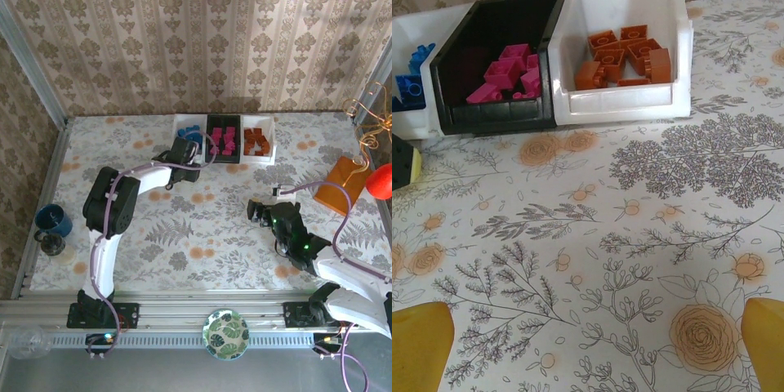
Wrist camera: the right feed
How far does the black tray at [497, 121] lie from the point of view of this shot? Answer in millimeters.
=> 295 millimeters
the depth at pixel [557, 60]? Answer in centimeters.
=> 27.9 centimeters
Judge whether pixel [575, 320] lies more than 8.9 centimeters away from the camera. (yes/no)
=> yes
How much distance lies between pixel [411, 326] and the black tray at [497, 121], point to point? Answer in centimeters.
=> 24.4 centimeters
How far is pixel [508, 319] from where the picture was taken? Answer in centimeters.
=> 22.2 centimeters
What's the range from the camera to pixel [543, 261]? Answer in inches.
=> 9.6 inches
